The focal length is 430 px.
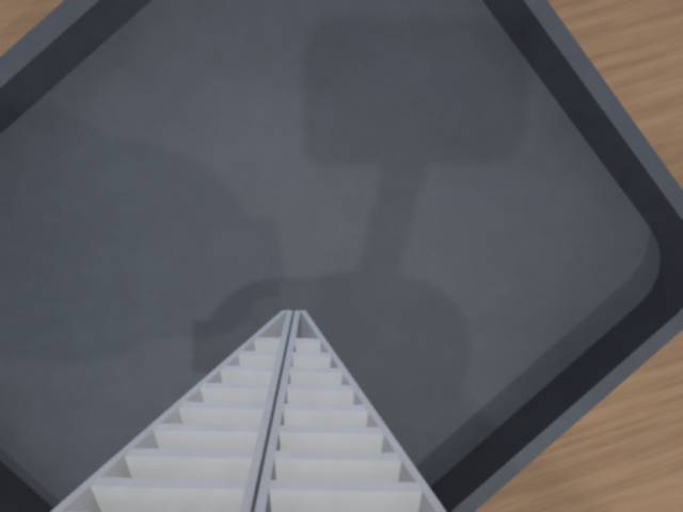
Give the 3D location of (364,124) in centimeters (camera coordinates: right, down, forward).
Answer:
(0.8, -4.7, 15.4)

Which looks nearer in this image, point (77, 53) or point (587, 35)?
point (77, 53)

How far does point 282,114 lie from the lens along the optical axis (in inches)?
5.95

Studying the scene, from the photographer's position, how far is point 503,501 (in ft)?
0.585

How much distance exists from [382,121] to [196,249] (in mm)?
81

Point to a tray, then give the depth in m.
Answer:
(332,205), 0.156 m

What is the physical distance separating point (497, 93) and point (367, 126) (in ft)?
0.163

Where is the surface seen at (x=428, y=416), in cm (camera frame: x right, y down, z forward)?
(3.4, 6.3, 16.8)

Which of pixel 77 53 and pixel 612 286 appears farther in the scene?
pixel 612 286

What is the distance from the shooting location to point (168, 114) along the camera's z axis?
148 millimetres

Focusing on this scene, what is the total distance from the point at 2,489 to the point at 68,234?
91mm

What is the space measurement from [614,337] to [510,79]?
4.18 inches

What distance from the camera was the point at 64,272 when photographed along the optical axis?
0.150m

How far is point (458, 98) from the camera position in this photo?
0.156 m

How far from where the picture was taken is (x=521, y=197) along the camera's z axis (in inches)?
6.38

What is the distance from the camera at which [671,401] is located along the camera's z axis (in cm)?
18.0

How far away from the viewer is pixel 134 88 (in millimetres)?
146
